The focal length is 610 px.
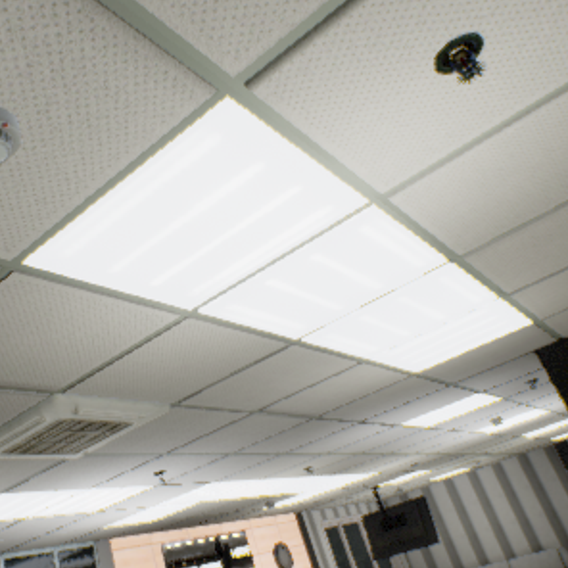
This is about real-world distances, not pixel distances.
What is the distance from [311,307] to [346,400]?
2391 mm

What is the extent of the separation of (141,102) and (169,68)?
0.42 ft

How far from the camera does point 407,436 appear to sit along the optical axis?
335 inches

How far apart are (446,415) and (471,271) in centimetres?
460

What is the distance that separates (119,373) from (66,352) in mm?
509

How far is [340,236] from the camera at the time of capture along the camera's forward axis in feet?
8.81

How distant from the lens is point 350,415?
6.15m

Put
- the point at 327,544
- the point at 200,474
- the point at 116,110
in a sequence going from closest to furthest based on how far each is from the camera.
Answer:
the point at 116,110
the point at 200,474
the point at 327,544

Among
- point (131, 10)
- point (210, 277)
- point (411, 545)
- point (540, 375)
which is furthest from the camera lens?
point (411, 545)

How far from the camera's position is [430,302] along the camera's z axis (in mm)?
3842

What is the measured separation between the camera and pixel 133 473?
5.60 meters

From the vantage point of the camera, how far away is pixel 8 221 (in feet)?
5.94

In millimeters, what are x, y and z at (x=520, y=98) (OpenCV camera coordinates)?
(765, -623, 2223)

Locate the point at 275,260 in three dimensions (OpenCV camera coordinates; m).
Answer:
(-0.06, -0.11, 2.70)

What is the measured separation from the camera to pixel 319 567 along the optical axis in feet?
45.8

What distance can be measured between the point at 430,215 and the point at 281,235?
707mm

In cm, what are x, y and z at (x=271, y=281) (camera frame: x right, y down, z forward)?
(-8, -2, 285)

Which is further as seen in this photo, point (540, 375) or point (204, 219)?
point (540, 375)

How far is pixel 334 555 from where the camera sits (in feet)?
49.8

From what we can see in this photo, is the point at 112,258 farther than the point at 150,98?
Yes

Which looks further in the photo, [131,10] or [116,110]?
[116,110]

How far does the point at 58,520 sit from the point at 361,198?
5.94 meters

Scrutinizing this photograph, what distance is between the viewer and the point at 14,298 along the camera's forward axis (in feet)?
7.28
